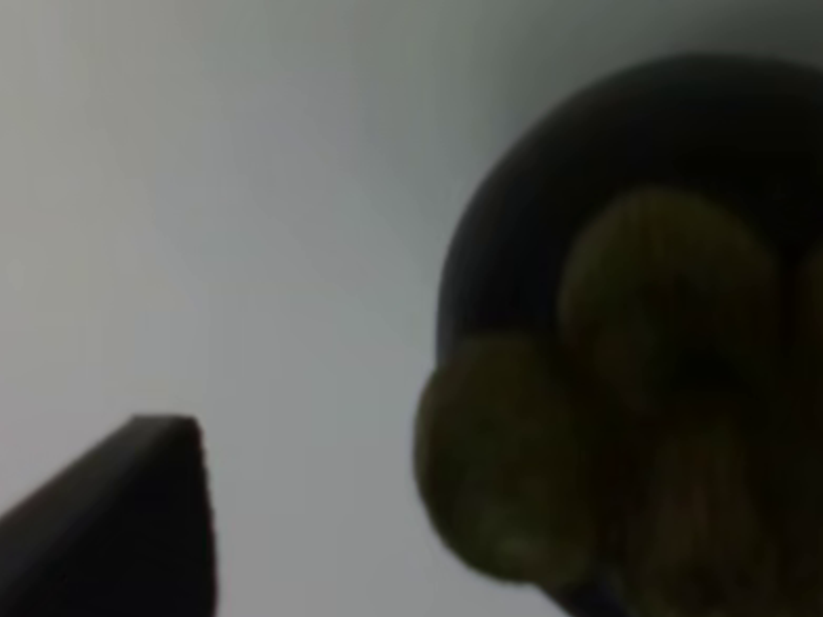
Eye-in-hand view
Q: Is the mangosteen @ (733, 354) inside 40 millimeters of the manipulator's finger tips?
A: Yes.
